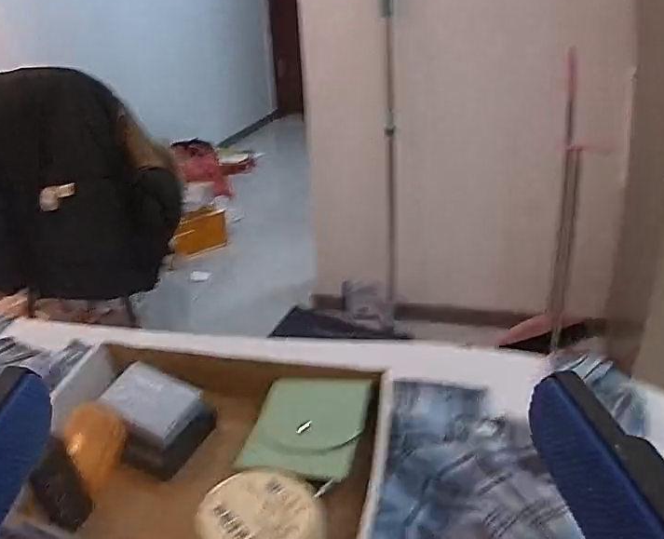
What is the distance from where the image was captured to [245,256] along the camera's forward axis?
2383 millimetres

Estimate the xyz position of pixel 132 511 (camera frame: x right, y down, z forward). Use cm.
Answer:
(-13.0, 16.6, 34.5)

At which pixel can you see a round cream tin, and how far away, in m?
[259, 520], 0.290 m

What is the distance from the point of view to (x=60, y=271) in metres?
1.48

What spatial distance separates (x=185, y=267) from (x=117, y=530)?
6.678ft

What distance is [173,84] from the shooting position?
3108 mm

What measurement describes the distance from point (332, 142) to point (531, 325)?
77.6 cm

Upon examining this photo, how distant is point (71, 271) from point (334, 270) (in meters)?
0.82

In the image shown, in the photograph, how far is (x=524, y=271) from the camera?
65.40 inches

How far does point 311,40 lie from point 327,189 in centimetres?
45.3

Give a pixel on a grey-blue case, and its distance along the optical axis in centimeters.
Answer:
(156, 406), 38.6 centimeters

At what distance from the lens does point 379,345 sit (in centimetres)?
52.4

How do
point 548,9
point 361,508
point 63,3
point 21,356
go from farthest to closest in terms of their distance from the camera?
point 63,3, point 548,9, point 21,356, point 361,508

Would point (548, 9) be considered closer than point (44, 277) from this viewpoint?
Yes

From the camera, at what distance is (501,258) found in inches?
65.46

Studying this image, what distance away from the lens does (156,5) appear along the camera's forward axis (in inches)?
111.97

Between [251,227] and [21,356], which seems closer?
[21,356]

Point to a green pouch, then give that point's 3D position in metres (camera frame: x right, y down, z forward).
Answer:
[311, 424], at (-0.013, 0.104, 0.375)

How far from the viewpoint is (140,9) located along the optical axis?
2700 millimetres

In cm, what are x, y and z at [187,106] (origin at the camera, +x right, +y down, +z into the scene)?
(-87.4, -98.4, 330.2)
